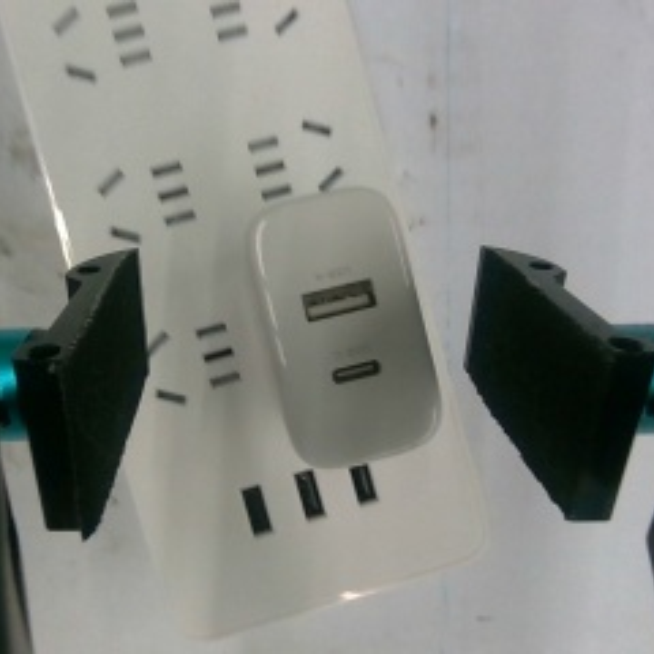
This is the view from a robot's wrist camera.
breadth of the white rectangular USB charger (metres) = 0.037
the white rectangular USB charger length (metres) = 0.067
